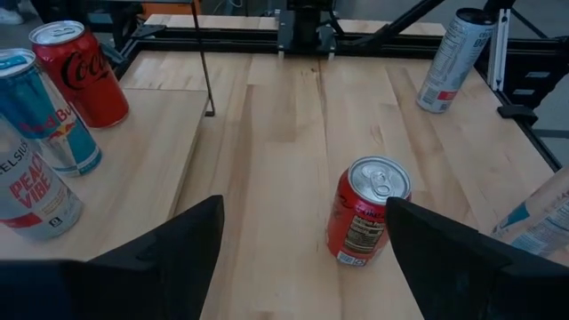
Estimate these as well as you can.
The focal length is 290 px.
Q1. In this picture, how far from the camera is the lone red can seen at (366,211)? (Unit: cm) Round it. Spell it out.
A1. Twenty-four centimetres.

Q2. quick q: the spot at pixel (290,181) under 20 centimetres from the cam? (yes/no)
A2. No.

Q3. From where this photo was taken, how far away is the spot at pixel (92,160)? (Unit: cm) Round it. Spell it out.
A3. Thirty-four centimetres.

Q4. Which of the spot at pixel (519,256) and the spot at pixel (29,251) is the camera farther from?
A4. The spot at pixel (29,251).

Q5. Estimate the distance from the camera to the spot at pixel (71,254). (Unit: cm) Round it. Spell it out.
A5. Twenty-eight centimetres.

